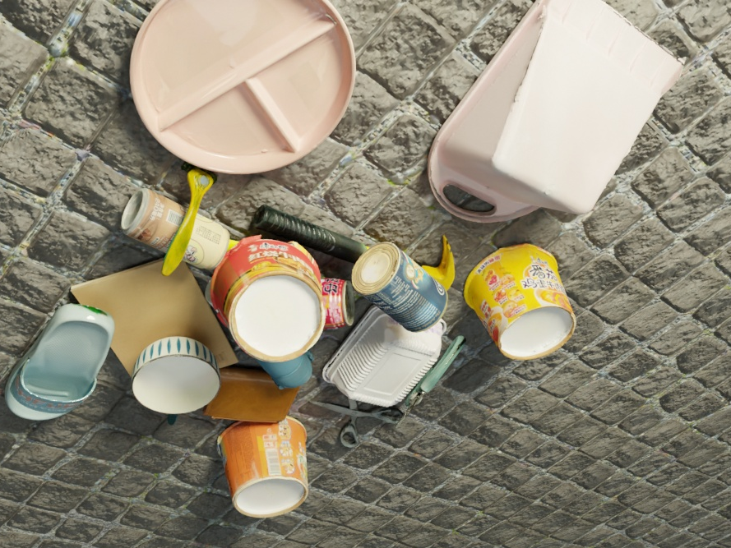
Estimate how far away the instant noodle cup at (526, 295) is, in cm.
104.7
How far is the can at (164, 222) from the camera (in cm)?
88.0
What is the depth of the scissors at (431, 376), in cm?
112.9
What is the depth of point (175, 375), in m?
0.97
